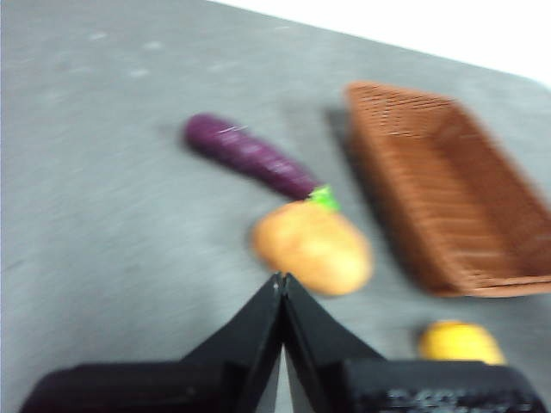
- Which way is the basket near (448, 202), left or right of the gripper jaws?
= right
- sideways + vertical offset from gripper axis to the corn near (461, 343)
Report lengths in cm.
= right: 13.2 / down: 12.4
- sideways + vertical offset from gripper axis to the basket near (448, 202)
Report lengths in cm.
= right: 20.0 / down: 8.9
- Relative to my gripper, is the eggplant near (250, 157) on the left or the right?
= left
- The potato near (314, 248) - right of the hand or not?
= Yes.
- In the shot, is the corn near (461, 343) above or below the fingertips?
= Below.
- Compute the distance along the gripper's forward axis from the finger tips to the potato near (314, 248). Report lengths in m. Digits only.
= 0.139
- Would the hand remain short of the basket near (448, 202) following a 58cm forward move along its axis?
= No.
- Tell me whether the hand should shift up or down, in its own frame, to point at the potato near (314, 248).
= down
